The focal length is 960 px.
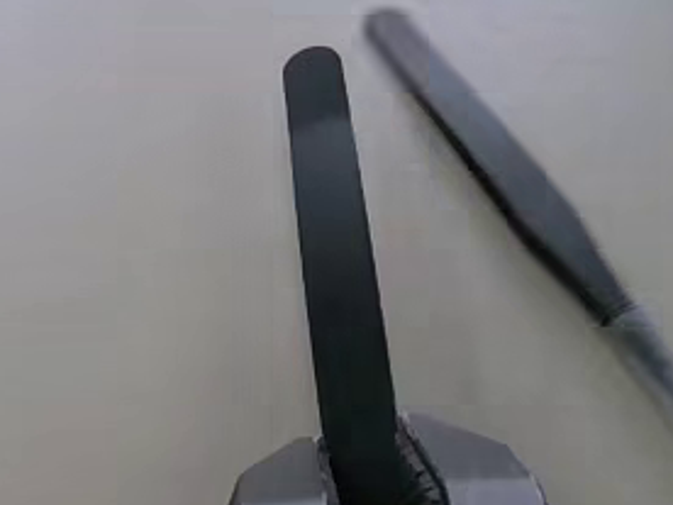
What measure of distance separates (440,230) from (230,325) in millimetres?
34

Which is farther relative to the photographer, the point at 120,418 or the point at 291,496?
the point at 120,418

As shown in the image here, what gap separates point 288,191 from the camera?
0.139 metres

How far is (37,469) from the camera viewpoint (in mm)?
103

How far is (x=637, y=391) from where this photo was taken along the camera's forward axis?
4.49 inches

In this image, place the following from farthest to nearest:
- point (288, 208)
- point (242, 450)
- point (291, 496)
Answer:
1. point (288, 208)
2. point (242, 450)
3. point (291, 496)

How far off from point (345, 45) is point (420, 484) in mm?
101

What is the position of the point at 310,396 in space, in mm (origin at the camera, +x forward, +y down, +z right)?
(112, 17, -3)

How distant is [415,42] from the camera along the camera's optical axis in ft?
0.546

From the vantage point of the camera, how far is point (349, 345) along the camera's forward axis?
0.114 meters

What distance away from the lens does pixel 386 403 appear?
0.341 ft

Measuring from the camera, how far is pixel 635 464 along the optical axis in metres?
0.107

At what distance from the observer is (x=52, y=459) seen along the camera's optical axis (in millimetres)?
105

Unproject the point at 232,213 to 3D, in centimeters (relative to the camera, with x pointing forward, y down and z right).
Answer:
(13.5, -0.5, -1.5)

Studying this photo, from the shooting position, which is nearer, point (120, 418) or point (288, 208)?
point (120, 418)

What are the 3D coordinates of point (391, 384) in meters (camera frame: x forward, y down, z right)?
(0.107, 0.015, 0.006)

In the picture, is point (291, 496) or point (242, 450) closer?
point (291, 496)

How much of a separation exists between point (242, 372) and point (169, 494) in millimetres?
19

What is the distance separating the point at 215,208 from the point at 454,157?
38 mm

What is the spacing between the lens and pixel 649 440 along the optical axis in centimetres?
10.9

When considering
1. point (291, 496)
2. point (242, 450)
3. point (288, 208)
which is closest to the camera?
point (291, 496)

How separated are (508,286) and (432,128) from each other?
36mm
